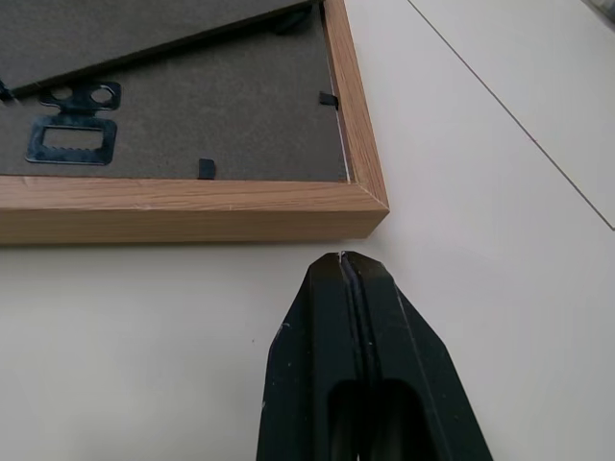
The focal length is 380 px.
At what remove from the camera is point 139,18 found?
0.406 ft

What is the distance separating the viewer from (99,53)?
0.114 meters

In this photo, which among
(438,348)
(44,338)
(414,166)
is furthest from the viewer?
(414,166)

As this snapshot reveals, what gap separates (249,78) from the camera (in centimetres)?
12.7

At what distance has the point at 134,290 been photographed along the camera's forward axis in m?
0.104

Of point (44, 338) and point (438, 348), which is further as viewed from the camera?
point (44, 338)

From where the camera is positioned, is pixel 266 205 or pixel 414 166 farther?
pixel 414 166

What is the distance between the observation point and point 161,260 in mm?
108

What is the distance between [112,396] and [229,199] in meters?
0.057

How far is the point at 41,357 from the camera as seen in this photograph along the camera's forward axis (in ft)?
0.309

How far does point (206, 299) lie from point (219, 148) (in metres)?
0.044

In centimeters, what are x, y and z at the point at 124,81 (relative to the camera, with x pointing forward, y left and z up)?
(11.6, 5.5, 4.6)

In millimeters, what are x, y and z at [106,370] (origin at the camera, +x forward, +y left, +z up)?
(95, 50, -36)

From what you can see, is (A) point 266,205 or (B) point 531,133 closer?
(A) point 266,205

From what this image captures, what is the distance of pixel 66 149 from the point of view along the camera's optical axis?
10.0 cm

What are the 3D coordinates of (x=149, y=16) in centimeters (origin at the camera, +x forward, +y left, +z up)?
(12.5, 5.1, 7.1)

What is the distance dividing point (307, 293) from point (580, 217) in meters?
0.149

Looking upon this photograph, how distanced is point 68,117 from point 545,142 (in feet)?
0.649

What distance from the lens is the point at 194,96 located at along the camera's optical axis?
0.119 m

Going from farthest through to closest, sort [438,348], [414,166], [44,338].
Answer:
[414,166]
[44,338]
[438,348]

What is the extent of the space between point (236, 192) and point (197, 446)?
0.064 metres

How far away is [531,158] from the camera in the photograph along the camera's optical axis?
17.3cm
